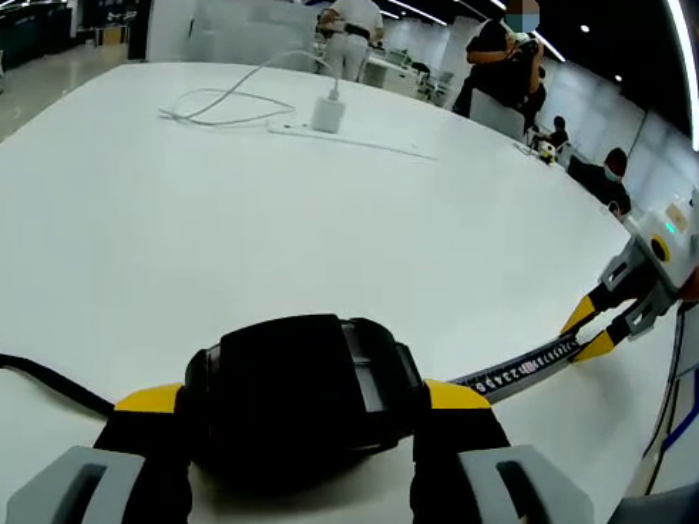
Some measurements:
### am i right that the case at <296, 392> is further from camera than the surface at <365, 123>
no

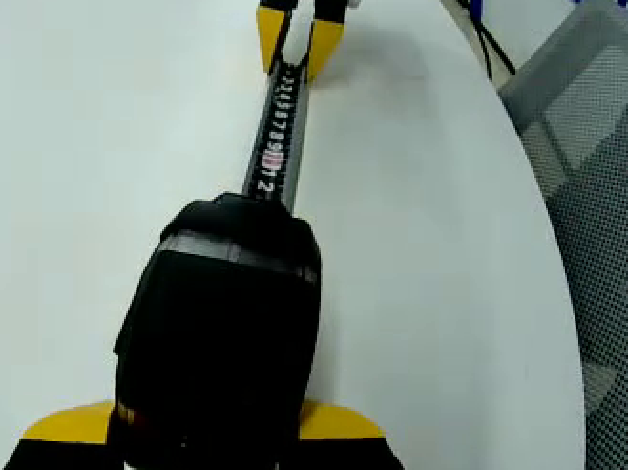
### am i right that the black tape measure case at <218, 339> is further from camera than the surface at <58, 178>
no

